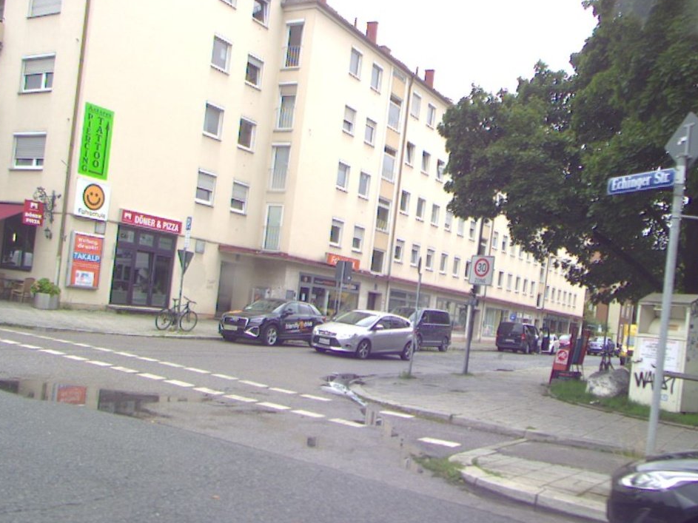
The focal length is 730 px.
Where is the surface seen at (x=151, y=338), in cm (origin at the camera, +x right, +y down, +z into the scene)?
(-549, 208, 2064)

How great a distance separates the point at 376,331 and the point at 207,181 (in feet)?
40.7

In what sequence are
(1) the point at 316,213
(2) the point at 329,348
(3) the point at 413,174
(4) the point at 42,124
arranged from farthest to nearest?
(3) the point at 413,174 → (1) the point at 316,213 → (4) the point at 42,124 → (2) the point at 329,348

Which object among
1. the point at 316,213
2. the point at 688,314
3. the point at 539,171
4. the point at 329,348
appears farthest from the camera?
the point at 316,213

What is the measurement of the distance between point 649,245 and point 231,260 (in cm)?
1833

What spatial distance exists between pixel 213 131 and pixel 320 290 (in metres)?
11.7

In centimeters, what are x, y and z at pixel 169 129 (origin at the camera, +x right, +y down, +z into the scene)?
(-698, -492, 2937)

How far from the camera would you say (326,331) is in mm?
21919

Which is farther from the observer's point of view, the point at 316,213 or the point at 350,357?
the point at 316,213

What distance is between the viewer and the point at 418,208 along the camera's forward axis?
143ft

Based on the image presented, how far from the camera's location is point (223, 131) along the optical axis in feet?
105

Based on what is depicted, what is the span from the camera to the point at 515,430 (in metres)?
10.4

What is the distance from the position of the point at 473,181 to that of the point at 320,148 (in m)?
19.0

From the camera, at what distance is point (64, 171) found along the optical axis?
86.5 ft

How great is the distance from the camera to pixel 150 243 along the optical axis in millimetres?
28991

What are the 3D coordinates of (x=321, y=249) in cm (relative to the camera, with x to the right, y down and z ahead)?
(-128, -52, 3536)

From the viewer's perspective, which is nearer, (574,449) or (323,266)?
(574,449)

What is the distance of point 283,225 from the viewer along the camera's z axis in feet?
110

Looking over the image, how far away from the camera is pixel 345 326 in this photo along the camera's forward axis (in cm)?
2210

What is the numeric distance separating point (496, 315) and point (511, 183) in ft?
130

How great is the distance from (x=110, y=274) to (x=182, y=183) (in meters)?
4.85

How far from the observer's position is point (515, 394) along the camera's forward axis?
49.4ft

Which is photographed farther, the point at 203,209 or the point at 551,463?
the point at 203,209
